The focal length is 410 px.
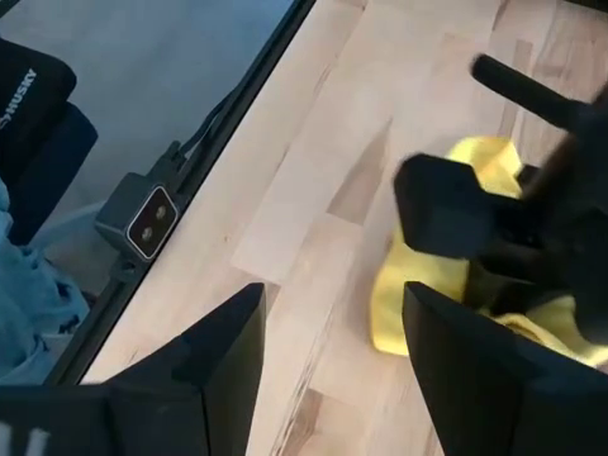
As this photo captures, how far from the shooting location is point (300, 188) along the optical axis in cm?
33.0

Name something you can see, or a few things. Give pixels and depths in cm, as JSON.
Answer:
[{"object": "chair", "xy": [1, 114], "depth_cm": 57.5}]

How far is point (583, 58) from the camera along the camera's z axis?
0.41 metres

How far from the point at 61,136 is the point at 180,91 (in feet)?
2.71

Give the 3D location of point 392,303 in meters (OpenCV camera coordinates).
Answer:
(0.057, 0.049, 0.269)

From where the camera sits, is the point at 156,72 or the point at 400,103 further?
the point at 156,72

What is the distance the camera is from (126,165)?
4.083 feet

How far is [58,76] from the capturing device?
61.9cm

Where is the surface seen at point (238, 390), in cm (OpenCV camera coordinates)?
(-1.2, 3.0, 7.6)

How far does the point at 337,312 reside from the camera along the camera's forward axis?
11.30 inches

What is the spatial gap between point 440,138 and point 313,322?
7.67 inches

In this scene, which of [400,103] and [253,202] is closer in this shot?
[253,202]

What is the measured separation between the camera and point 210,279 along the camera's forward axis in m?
0.29

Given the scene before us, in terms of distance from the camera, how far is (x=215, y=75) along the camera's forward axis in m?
1.42

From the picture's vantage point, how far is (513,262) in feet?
0.69

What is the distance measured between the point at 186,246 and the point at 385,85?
23.1 cm

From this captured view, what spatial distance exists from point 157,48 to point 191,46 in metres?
0.12

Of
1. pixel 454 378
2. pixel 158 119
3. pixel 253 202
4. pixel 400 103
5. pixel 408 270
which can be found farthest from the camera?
pixel 158 119
